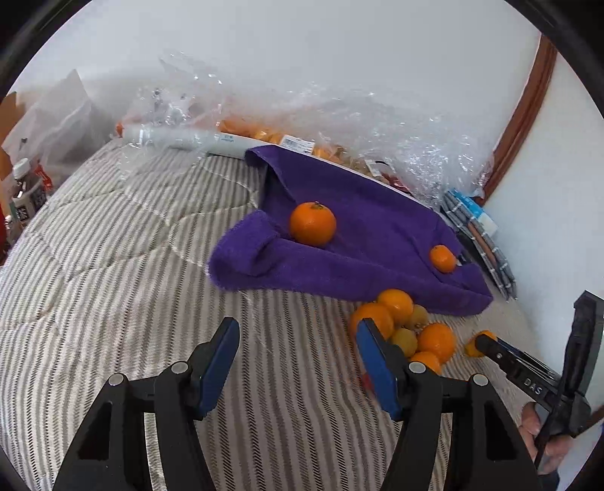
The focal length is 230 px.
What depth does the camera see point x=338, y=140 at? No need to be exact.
Close to 41 centimeters.
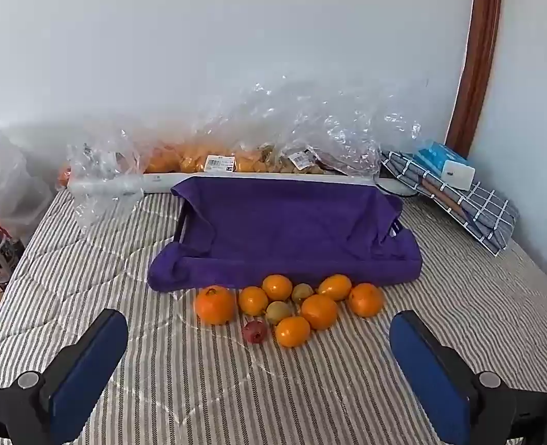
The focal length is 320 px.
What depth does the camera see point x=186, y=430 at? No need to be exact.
Close to 23 centimeters.
